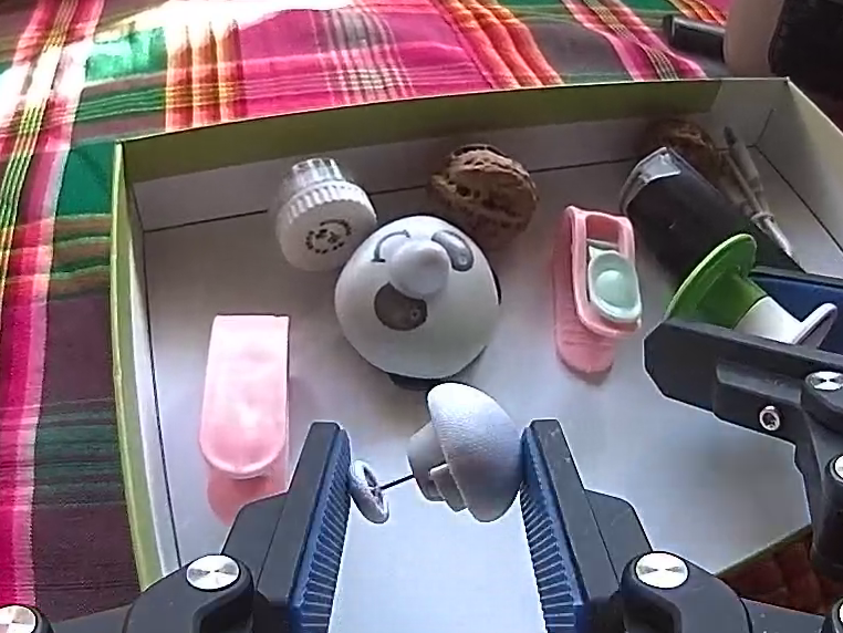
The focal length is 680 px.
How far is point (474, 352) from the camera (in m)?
0.172
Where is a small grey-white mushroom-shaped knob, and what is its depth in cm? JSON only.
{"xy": [471, 446], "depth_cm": 10.8}
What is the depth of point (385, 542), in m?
0.141
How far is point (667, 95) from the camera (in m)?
0.221
